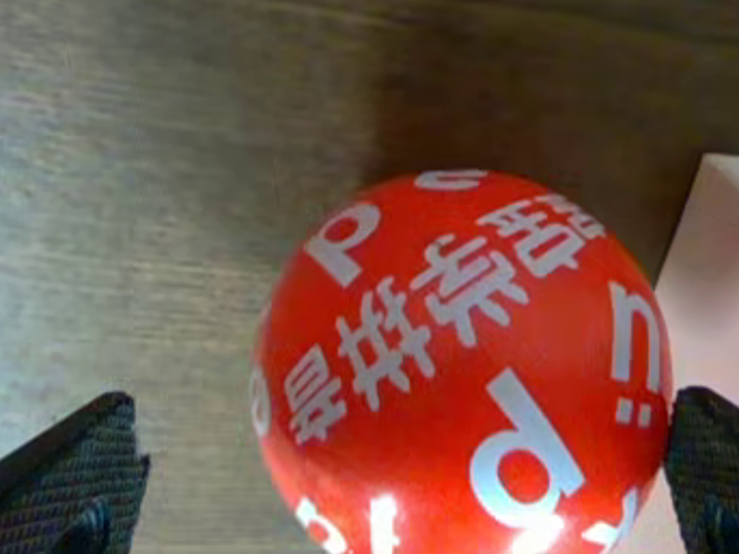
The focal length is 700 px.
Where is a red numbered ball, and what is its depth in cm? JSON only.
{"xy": [464, 371], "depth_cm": 8.1}
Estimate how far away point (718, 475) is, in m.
0.081
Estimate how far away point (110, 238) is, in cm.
13.1
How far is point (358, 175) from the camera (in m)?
0.130
